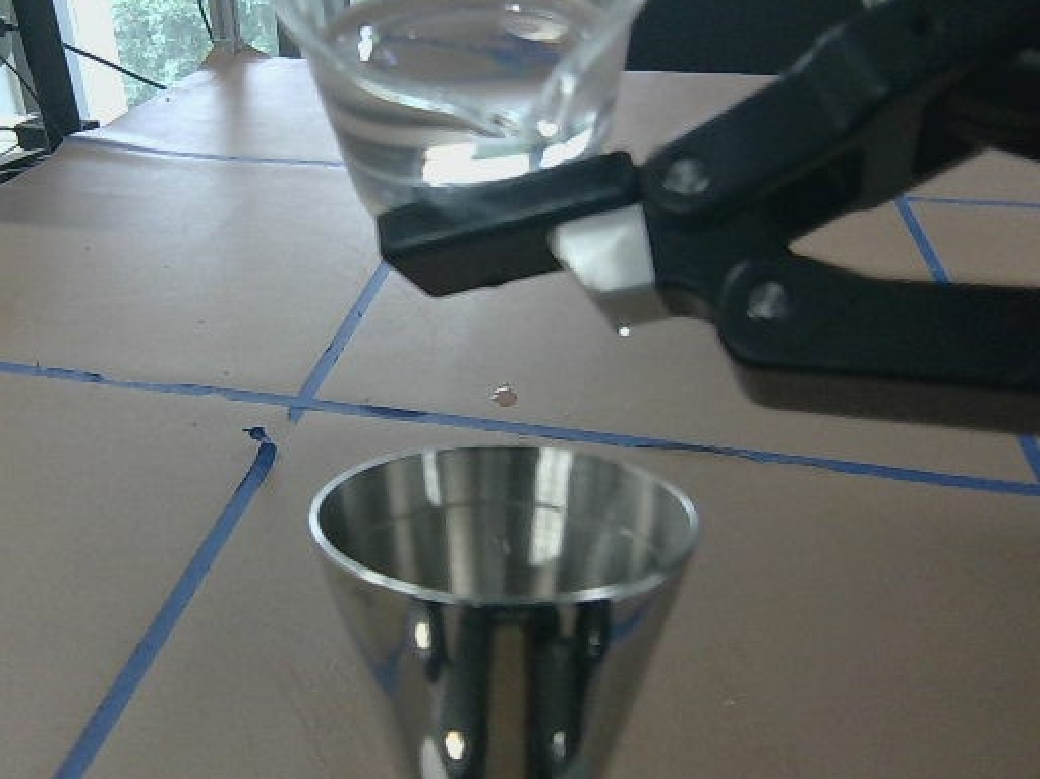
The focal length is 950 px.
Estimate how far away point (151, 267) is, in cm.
72.5
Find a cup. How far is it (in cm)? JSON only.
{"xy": [458, 3], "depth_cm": 14.5}
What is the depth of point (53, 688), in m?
0.381
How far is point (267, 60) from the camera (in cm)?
127.5
